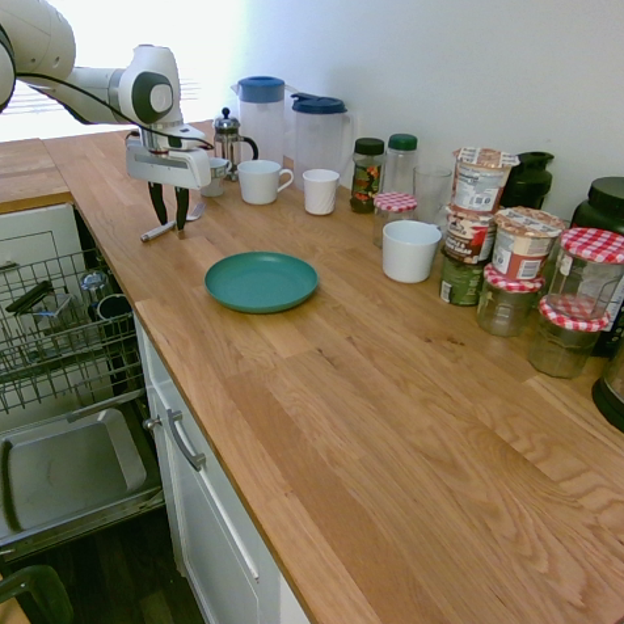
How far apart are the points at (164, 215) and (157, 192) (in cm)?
5.6
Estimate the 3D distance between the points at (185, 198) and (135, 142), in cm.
15.4
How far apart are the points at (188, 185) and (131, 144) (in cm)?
15.8
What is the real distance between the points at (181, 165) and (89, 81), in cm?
21.4
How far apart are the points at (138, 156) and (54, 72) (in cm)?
38.2
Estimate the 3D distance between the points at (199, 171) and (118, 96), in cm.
19.6
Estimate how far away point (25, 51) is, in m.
0.610
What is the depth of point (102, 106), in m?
0.867
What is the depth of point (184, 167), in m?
0.989
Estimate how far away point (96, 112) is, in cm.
87.9
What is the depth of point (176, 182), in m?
1.015
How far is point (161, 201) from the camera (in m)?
1.087
